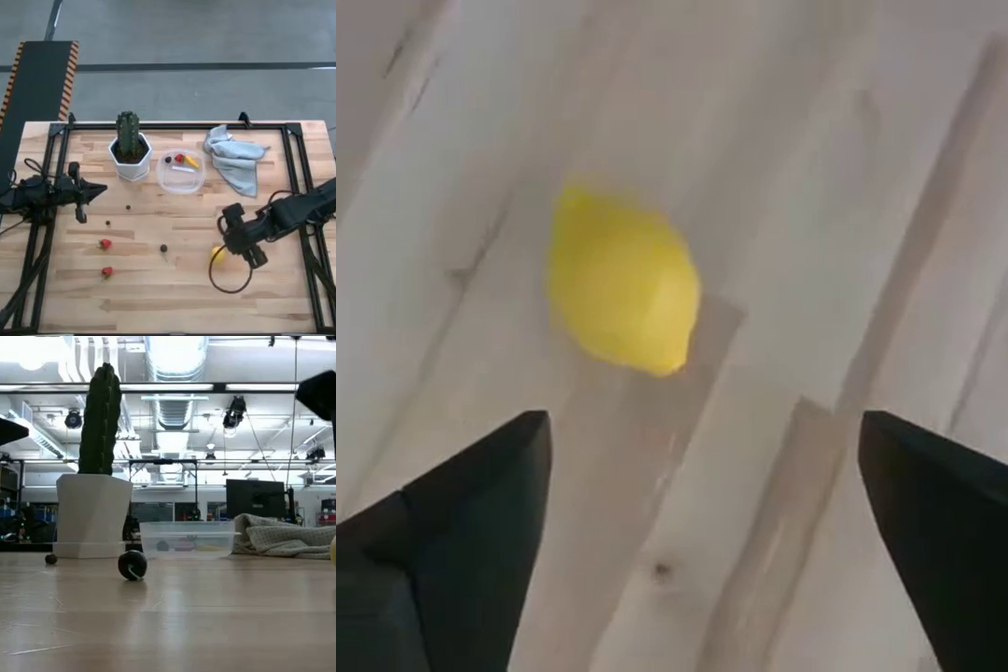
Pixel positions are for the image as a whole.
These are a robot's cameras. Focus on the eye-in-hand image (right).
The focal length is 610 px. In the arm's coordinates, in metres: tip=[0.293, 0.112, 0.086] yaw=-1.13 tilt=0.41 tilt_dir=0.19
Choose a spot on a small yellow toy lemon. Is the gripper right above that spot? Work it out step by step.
Small yellow toy lemon: at (621, 278)
Spot straight below the gripper: (664, 401)
Offset right in the image: about -0.015 m
Offset up in the image: about 0.037 m
Image right, in the arm's axes = (cos(yaw), sin(yaw)) = (cos(-1.13), sin(-1.13)) = (0.427, -0.904)
Image up, in the arm's axes = (-sin(yaw), cos(yaw)) = (0.904, 0.427)
Move = offset right * image right + offset up * image up = -0.015 * (0.427, -0.904) + 0.037 * (0.904, 0.427) = (0.027, 0.029) m
Target = tip + move = (0.293, 0.112) + (0.027, 0.029) = (0.320, 0.141) m
Distance to move = sqrt(0.027^2 + 0.029^2) = 0.040 m
Lined up (within 0.02 m)? 0.040 >= 0.02, so no
